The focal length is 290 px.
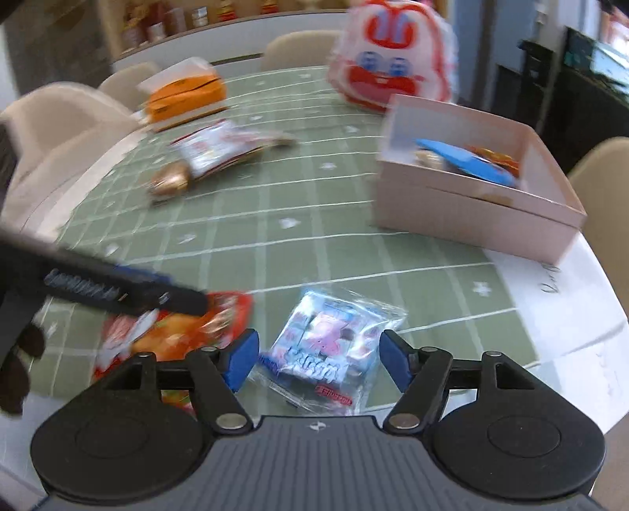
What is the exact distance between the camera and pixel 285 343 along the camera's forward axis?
171 mm

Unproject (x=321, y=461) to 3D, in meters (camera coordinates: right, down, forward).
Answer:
(0.001, 0.034, 0.043)

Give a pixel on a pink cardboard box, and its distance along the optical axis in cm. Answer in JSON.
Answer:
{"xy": [471, 219], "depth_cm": 22.1}

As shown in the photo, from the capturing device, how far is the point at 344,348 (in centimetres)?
17.1

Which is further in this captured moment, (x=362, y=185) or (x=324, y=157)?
(x=324, y=157)

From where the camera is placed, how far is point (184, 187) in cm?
30.6

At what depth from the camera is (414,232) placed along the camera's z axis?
0.826 feet

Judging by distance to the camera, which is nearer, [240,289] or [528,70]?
[240,289]

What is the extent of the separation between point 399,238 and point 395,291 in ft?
0.188

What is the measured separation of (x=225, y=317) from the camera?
0.620ft

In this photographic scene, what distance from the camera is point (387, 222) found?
0.254 m

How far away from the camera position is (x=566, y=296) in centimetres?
19.5

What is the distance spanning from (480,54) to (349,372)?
3343 millimetres

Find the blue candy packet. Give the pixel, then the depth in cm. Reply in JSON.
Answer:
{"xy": [330, 346], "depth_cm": 17.0}

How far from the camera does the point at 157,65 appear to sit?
101.4 centimetres

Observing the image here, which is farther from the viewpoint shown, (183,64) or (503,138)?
(183,64)

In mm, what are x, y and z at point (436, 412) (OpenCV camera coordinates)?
(29, 36, 61)

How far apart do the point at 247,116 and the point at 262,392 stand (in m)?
0.456

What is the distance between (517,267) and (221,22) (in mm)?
1476
